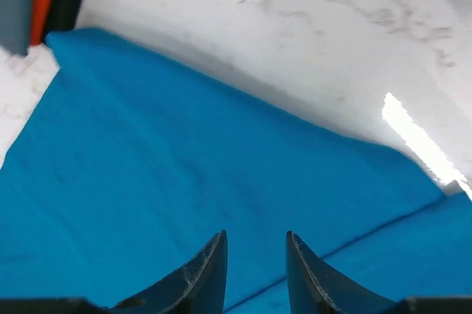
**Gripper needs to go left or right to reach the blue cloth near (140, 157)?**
In this image, the blue cloth near (140, 157) sits on the gripper's left.

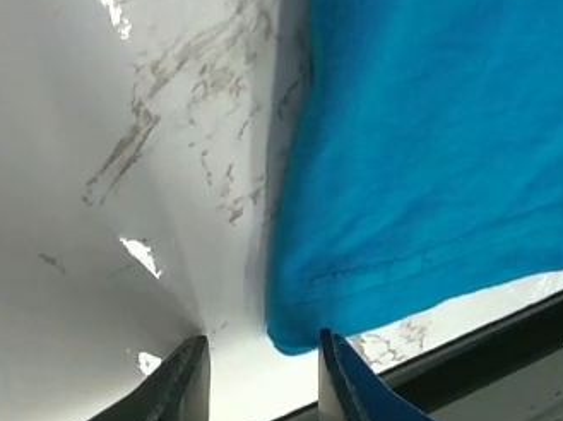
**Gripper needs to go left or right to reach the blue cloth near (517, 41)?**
In this image, the blue cloth near (517, 41) sits on the gripper's right.

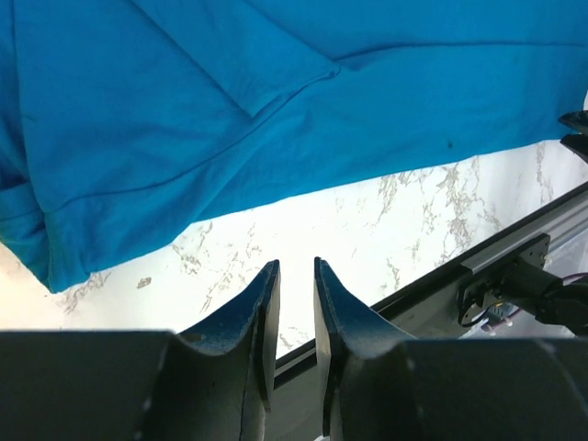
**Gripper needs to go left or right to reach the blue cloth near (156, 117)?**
In this image, the blue cloth near (156, 117) sits on the gripper's left.

